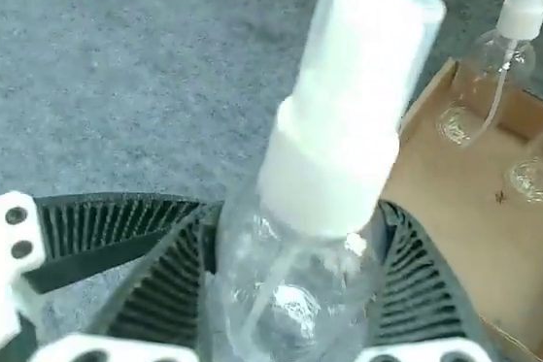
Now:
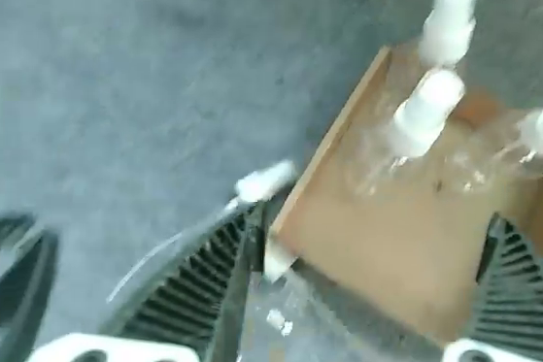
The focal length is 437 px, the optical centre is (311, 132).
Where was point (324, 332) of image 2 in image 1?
hidden
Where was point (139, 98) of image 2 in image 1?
[221, 93]
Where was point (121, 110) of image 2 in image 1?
[204, 101]
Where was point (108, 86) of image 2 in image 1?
[195, 82]
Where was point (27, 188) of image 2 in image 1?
[110, 159]
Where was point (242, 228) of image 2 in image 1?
on the gripper
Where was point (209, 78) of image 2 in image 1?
[285, 81]
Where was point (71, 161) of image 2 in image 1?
[154, 140]
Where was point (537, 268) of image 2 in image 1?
on the gripper
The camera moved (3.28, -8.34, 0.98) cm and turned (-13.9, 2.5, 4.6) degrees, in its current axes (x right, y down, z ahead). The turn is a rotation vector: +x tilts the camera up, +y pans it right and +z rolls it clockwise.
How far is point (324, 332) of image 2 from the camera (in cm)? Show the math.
In image 1: hidden, so can't triangulate
Estimated depth ~ 28.2 cm
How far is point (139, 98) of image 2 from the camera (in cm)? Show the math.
In image 1: (221, 93)
Lens distortion: small
With the camera's turn undone = (221, 93) rotated by (13.9, -2.5, -4.6) degrees = (188, -11)
Shift in y = -11 - 98 = -109 px
Pixels from centre = -11 - 132 = -143 px
Depth = (focal length * move down - pixels from centre * move ahead) / shift = (437 * (-8.34) - (-143) * 0.98) / (-109) = (-3644.58 - (-140.14)) / (-109) = -3504.44 / (-109) = 32.2 cm
